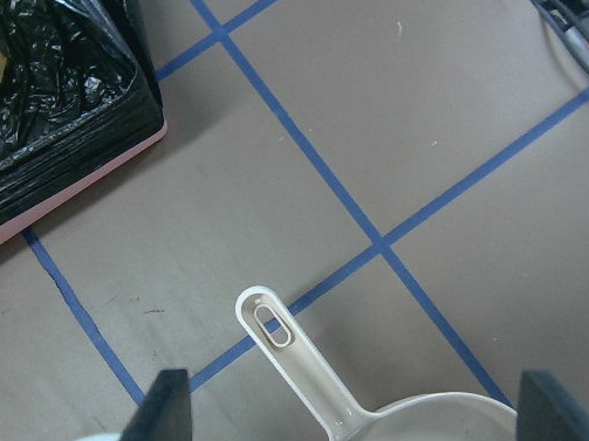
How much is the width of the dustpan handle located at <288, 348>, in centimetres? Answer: About 3.6 centimetres.
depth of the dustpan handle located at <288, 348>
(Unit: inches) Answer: About 17.8 inches.
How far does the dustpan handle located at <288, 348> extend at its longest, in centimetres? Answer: About 14.5 centimetres.
